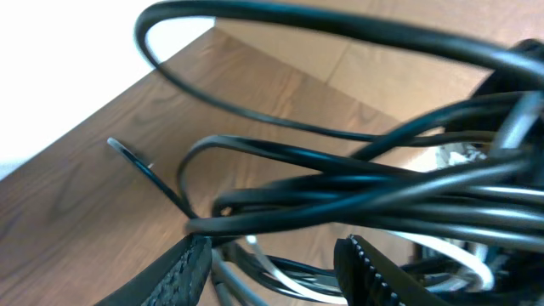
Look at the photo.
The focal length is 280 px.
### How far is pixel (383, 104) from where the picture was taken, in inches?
34.4 in

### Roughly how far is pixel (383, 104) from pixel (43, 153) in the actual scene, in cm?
86.4 cm

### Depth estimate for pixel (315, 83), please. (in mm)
875 mm

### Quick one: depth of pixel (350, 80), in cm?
85.5 cm

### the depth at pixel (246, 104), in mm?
720 mm

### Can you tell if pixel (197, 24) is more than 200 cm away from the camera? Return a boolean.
False

